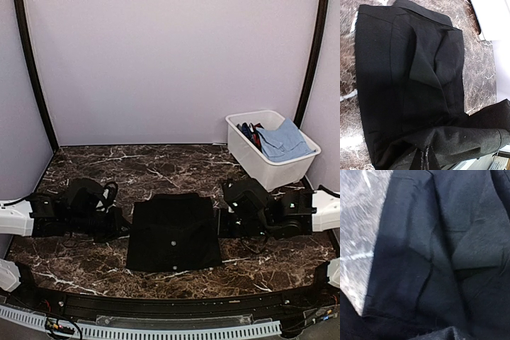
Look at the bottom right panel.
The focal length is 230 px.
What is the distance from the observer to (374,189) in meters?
0.373

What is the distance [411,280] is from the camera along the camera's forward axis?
0.901ft

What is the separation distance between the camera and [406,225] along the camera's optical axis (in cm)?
29.5

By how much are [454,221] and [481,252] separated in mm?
52

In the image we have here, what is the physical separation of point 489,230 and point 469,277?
51mm

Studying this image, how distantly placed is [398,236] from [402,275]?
0.171 ft

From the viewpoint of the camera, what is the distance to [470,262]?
0.227 meters

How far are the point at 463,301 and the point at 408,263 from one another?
0.089m

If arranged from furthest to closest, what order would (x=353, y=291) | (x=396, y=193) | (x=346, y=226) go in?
1. (x=346, y=226)
2. (x=353, y=291)
3. (x=396, y=193)

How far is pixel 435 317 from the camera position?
24.3cm

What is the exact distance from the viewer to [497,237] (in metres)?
0.213

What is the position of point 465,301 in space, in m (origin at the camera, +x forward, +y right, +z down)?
(0.227, 0.040, 0.047)

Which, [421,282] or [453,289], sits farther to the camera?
[421,282]

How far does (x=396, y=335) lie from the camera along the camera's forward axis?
0.254 meters

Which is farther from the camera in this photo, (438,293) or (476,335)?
(438,293)

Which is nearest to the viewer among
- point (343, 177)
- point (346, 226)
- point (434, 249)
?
point (434, 249)

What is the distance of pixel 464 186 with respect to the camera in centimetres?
25.0

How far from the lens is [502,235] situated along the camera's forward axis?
210 millimetres

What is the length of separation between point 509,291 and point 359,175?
0.355 metres

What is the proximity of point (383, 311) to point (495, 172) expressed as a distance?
22.0 centimetres

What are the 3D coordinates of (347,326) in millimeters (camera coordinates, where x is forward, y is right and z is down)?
(198, -74, 65)

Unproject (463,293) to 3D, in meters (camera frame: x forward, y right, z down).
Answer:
(0.230, 0.039, 0.039)

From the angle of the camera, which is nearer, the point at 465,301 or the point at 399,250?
the point at 465,301
